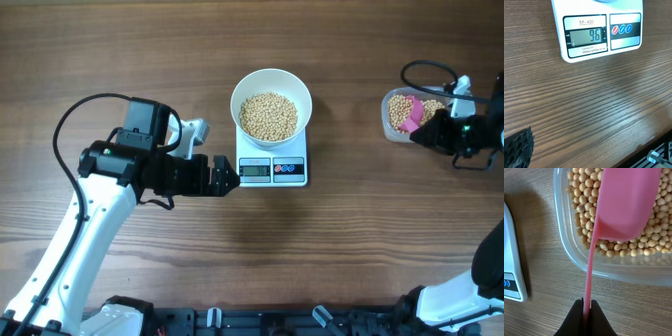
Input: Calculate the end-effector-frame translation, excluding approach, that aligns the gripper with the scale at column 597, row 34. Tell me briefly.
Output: Move the gripper 1.5 cm left and 4.0 cm up.
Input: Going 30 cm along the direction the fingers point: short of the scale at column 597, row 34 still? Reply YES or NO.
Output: NO
